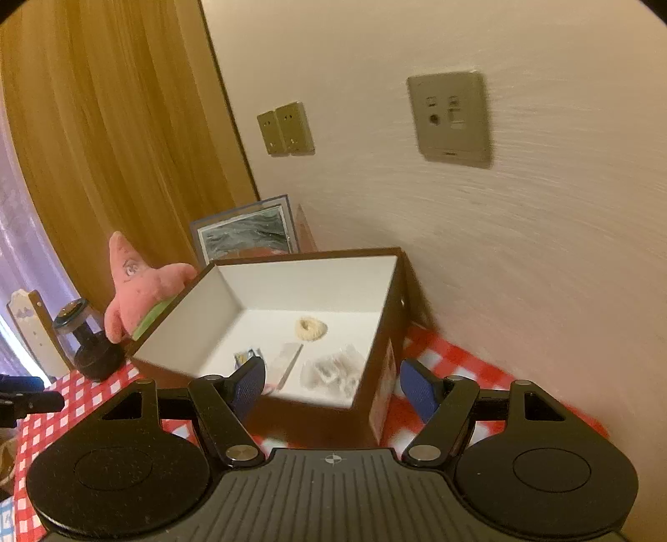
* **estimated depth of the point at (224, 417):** 2.7 in.
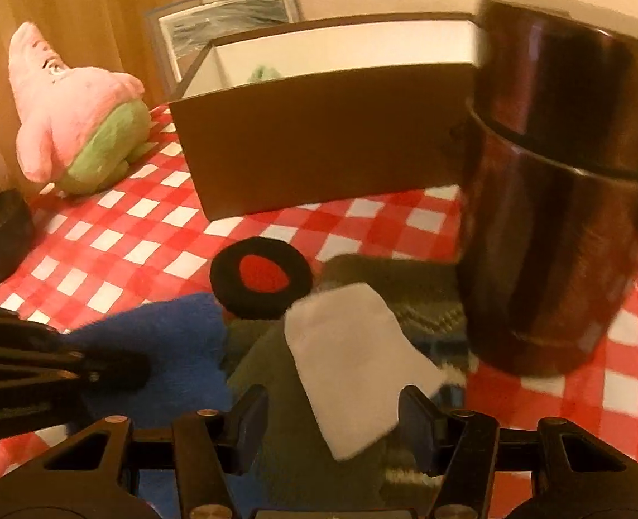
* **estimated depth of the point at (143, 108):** 18.2 in.
